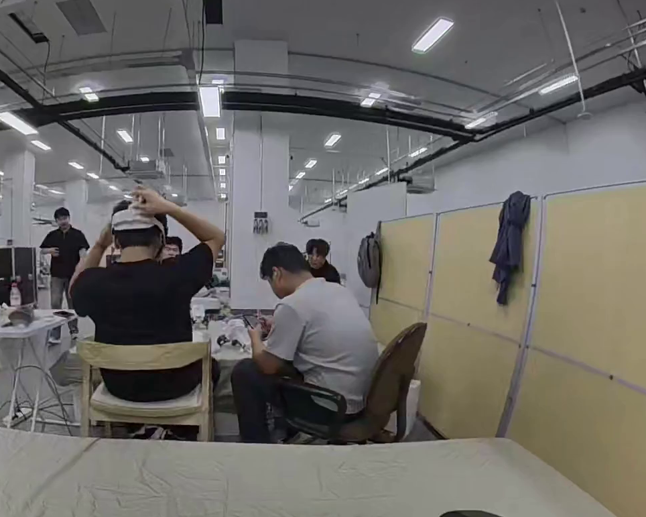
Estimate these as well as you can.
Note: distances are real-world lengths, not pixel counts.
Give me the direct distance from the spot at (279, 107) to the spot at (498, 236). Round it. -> 17ft
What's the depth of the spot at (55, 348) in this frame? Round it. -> 6ft
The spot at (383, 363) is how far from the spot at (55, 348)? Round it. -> 6ft
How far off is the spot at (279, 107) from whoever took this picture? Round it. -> 20ft
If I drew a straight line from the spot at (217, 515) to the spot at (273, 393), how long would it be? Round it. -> 3ft
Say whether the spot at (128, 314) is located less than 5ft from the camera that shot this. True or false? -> True
